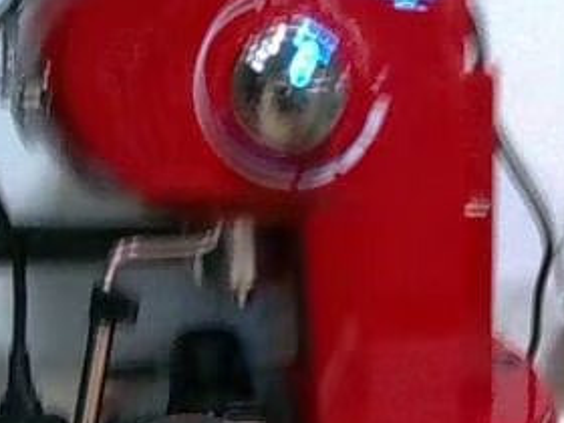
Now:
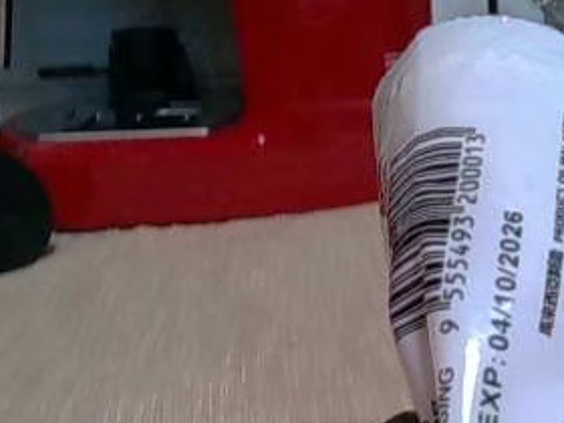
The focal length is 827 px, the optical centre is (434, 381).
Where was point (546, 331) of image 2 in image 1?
out of view
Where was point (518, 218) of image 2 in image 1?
out of view
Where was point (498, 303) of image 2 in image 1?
out of view
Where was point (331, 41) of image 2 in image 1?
[400, 412]
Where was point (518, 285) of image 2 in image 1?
out of view
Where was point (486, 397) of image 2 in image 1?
out of view
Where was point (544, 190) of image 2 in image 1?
out of view
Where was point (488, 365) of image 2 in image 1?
out of view
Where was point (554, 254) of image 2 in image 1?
out of view
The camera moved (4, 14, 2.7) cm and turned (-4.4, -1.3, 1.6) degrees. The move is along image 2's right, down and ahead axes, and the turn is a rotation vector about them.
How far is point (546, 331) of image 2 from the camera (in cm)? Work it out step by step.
Same point in image 1: out of view, so can't triangulate
Depth ≈ 8.4 cm
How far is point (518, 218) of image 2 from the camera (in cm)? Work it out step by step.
Same point in image 1: out of view, so can't triangulate
Depth ≈ 9.0 cm
